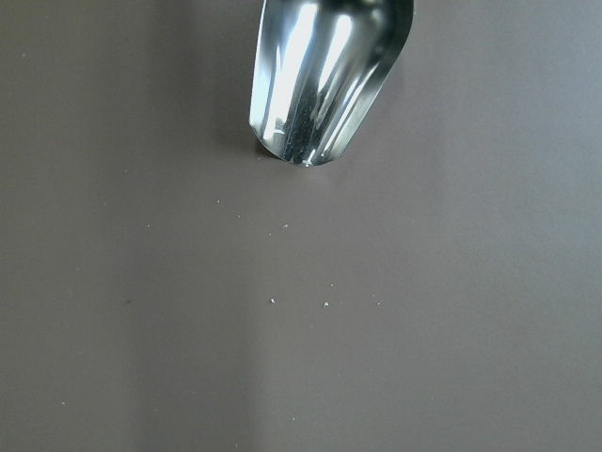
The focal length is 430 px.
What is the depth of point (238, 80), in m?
0.321
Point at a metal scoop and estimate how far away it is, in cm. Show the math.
Pixel: (326, 52)
Opposite edges: (254, 72), (382, 85)
Span in the image = sqrt((382 - 254)^2 + (85 - 72)^2) = 129 px
True span: about 8.9 cm
Depth = focal length * true span / span in the image = 430 * 8.9 / 129 = 29.7 cm
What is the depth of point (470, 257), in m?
0.318
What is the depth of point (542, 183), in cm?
31.8
